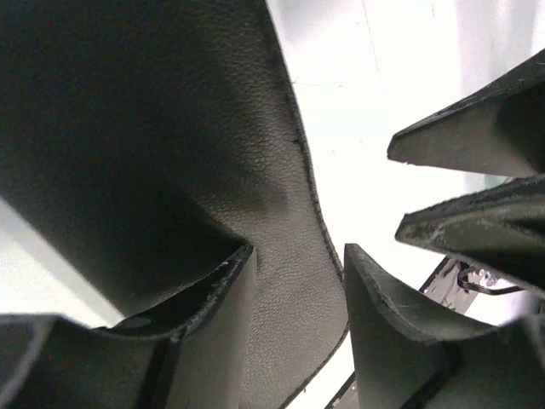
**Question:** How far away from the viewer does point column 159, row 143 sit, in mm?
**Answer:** 129 mm

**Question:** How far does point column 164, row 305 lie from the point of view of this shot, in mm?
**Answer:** 87 mm

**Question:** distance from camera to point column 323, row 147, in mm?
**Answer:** 209 mm

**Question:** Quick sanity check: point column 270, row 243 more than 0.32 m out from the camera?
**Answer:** No

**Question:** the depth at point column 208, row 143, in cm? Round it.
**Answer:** 14 cm

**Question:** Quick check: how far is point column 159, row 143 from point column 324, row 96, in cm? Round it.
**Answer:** 11 cm

